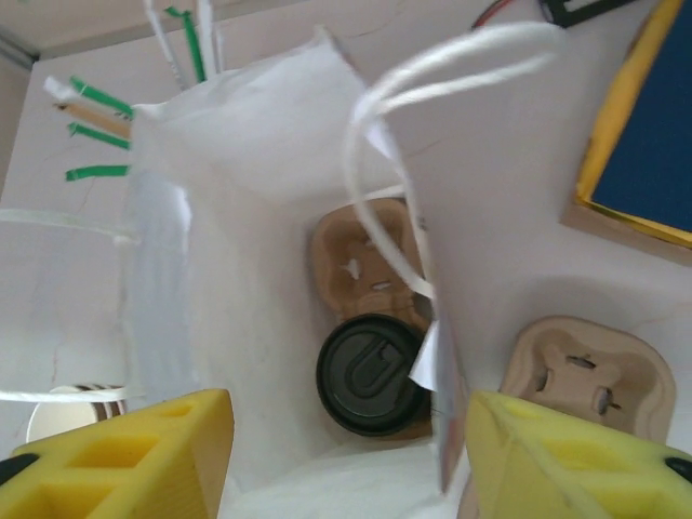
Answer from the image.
How far off are the gripper fingertips from the beige moulded-pulp holder @ [357, 281]? Use cm. No need to be exact.
Answer: Looks like 34 cm.
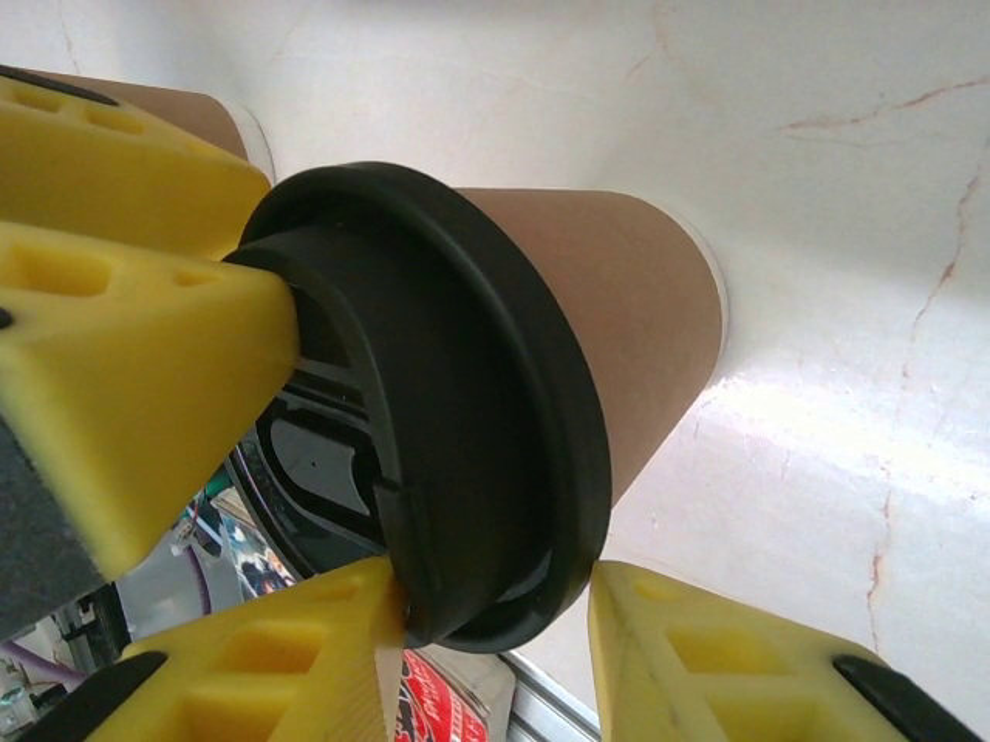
How far off are the gripper fingertips from the black lid? Use cm. No need to be exact.
Answer: Looks like 3 cm.
